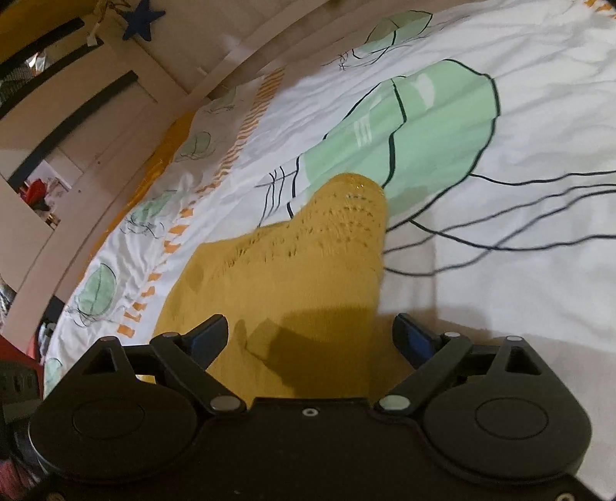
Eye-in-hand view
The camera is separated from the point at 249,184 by 383 mm.
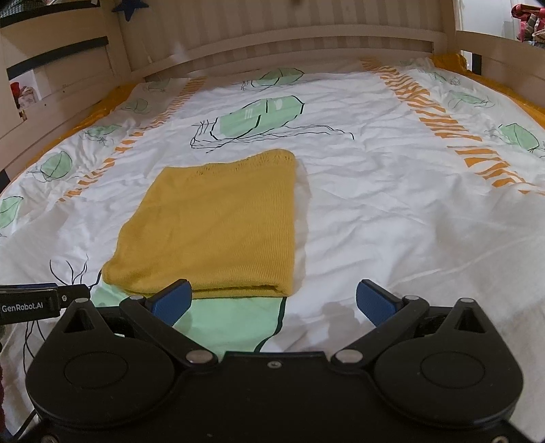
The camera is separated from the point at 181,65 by 1123 mm.
